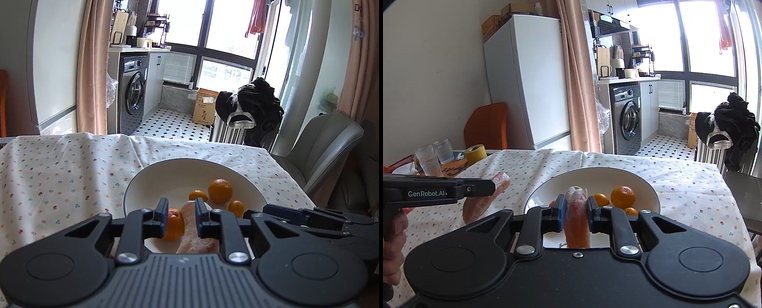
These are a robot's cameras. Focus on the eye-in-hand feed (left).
When the white plate at (159, 171) and the grey chair at (320, 150) are compared by camera distance, the farther is the grey chair.
As the crow flies, the white plate at (159, 171) to the large mandarin at (220, 190) is 10.0cm.
The range from the camera to the large mandarin at (220, 190) is 28.1cm.
A string stretched from the grey chair at (320, 150) to point (98, 78) would measure 140.5cm.
The camera sees the partly peeled mandarin at (174, 224) at a depth of 21.0cm.
